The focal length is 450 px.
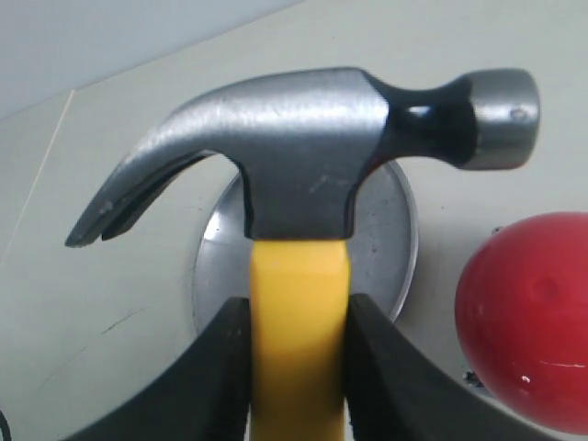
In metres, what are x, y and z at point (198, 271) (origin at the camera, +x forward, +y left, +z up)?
(0.393, 0.081, -0.059)

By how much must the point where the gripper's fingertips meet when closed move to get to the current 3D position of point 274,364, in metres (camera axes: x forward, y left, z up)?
(-0.022, 0.006, -0.001)

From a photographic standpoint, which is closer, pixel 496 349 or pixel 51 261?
pixel 496 349

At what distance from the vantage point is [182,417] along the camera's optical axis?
6.6 cm

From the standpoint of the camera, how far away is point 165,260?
0.454 meters

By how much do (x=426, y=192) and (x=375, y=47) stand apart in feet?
0.488

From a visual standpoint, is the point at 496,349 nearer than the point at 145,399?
No

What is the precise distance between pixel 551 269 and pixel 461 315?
0.045 m

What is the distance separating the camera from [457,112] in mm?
85

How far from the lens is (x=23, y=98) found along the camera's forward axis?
33.86 inches

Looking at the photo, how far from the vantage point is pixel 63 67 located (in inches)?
28.25

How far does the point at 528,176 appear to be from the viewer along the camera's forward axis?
0.870 feet

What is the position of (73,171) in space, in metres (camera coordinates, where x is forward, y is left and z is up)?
(0.669, 0.322, 0.047)

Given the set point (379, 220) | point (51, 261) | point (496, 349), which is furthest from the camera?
point (51, 261)

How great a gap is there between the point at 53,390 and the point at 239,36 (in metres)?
0.441

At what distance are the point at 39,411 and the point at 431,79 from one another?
51.7cm

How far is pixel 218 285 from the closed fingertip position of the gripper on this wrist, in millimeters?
267

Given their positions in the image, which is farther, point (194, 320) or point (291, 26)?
point (291, 26)

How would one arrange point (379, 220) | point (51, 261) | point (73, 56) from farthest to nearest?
point (73, 56) > point (51, 261) > point (379, 220)

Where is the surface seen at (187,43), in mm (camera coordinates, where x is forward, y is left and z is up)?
(590, 136, 207)

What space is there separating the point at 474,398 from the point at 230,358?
4.3cm

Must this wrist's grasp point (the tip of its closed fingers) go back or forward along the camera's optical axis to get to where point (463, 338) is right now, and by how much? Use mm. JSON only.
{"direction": "forward", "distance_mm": 85}

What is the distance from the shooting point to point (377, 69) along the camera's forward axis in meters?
0.370

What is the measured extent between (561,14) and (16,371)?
0.661 m

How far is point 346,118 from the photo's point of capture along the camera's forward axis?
8.6cm

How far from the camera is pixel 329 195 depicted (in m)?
0.090

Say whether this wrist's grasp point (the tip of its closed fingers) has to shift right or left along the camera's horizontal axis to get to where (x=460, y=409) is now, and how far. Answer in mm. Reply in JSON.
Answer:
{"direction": "right", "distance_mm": 24}
